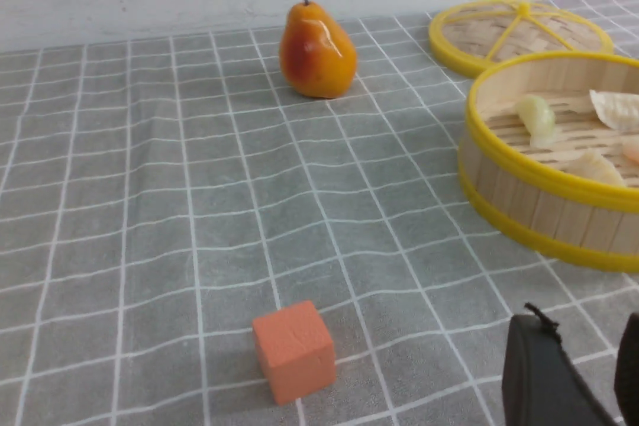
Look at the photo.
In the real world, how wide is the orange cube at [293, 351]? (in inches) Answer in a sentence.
The span of the orange cube at [293, 351] from edge to edge is 1.5 inches.

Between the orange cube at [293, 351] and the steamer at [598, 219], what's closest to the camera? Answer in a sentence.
Between the orange cube at [293, 351] and the steamer at [598, 219], the one more in the foreground is the orange cube.

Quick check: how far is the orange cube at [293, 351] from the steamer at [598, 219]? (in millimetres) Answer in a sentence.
The estimated distance from the steamer at [598, 219] to the orange cube at [293, 351] is 215 millimetres.

